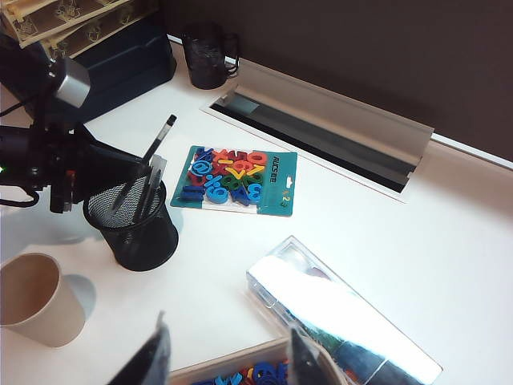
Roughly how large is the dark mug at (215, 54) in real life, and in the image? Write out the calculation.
Actual span ≈ 10.1 cm
Endpoints: (185, 57), (238, 52)
Apparent span = √((238 − 185)² + (57 − 52)²) = 53 px
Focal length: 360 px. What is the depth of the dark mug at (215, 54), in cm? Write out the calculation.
Depth = focal length × actual span ÷ apparent span = 360 × 10.1 ÷ 53 = 68.6 cm
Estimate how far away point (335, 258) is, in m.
0.471
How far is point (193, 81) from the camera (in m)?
0.721
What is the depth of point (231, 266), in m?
0.465
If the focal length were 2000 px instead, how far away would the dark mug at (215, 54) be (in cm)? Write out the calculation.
Depth = focal length × actual span ÷ apparent span = 2000 × 10.1 ÷ 53 = 381.1 cm
